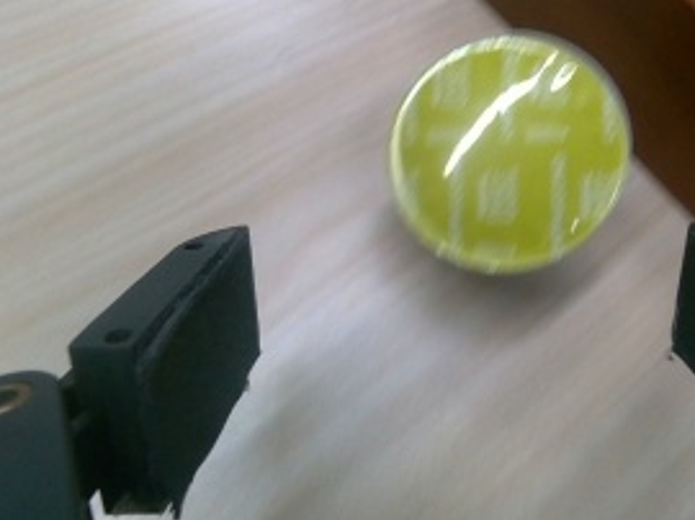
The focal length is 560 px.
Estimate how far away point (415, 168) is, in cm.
12.8
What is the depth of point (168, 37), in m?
0.176
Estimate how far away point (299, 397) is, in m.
0.138
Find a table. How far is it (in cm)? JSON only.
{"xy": [60, 106], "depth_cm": 16.1}
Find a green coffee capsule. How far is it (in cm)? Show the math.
Location: (510, 153)
Opposite edges: (421, 241), (594, 68)
Size in pixels = sqrt((594 - 421)**2 + (241 - 68)**2) = 245 px
Physical size ~ 5.6 cm
Distance = focal length * physical size / size in pixels = 560 * 5.6 / 245 = 12.8 cm
